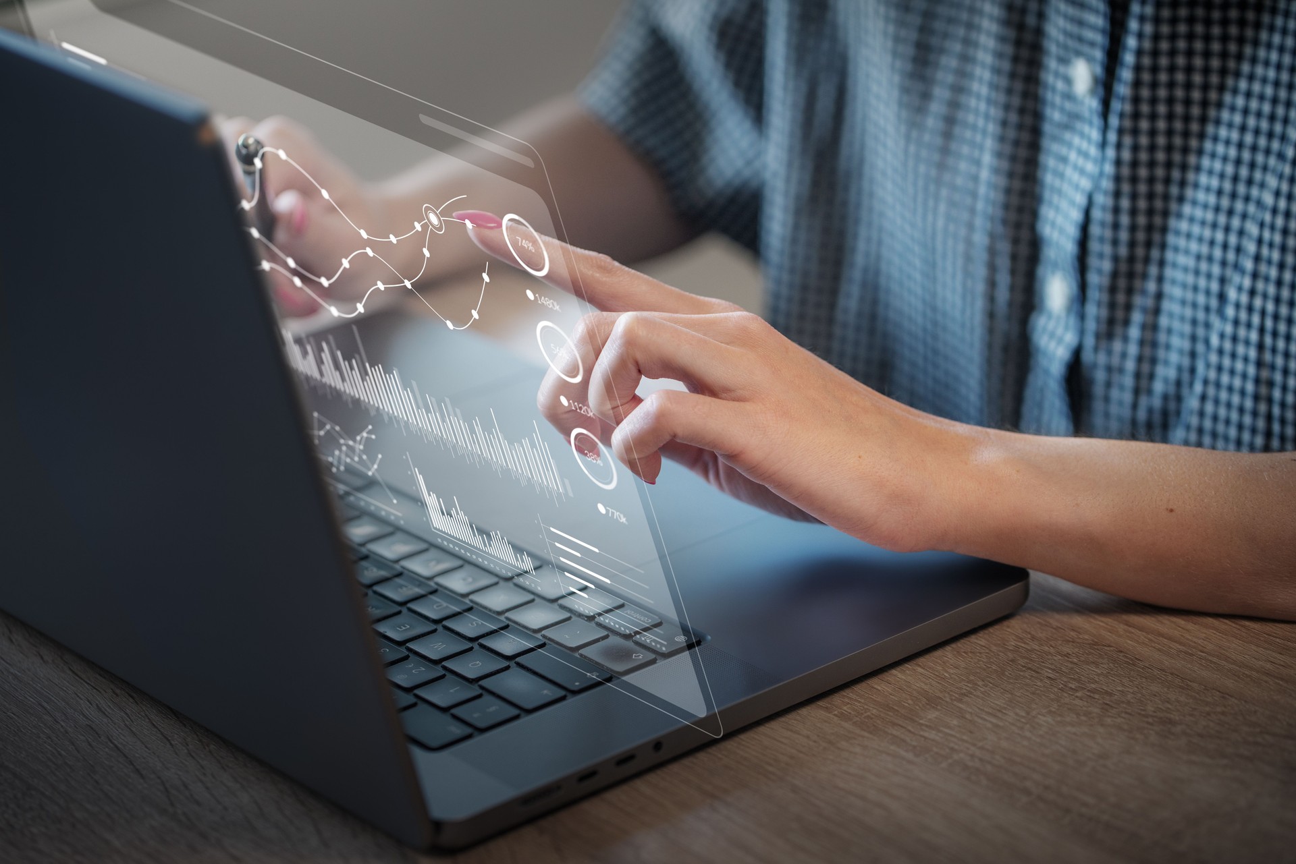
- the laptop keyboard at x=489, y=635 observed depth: 0.588 meters
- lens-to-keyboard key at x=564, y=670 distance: 0.569 meters
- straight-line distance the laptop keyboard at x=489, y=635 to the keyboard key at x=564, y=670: 0.033 meters
